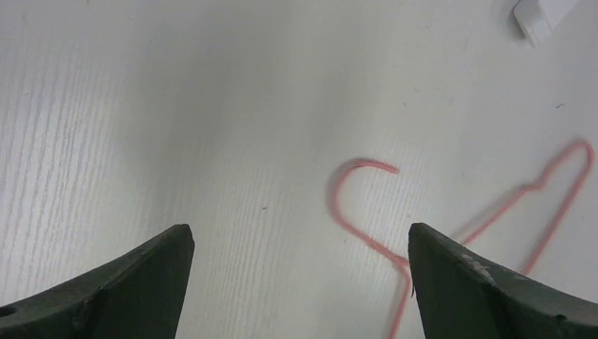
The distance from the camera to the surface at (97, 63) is 22.6 centimetres.
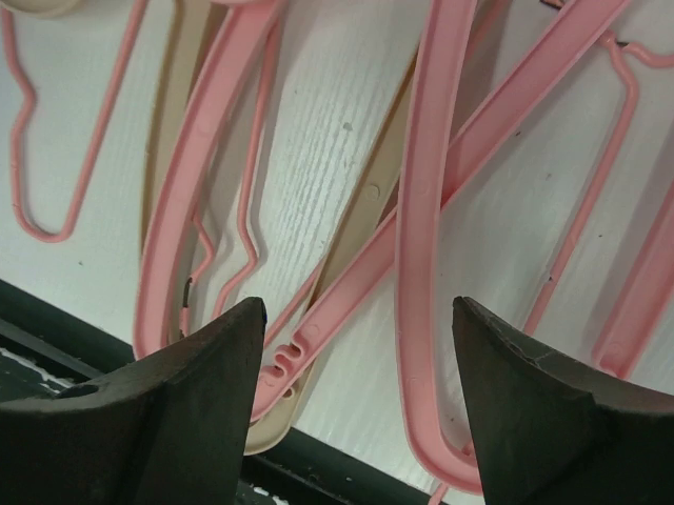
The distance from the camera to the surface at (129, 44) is 21.8 centimetres.
